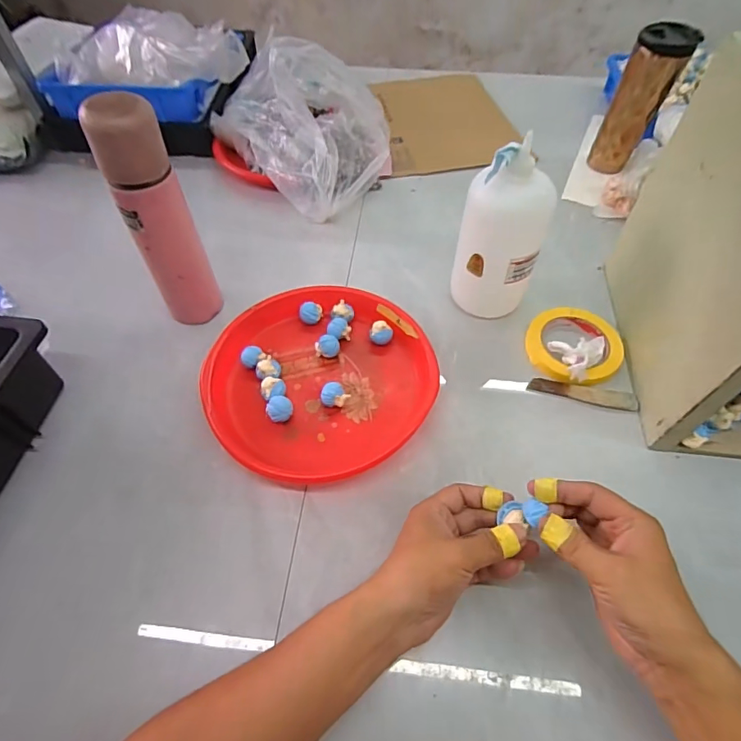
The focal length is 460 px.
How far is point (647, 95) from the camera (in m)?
0.665
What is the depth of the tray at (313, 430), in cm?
53.0
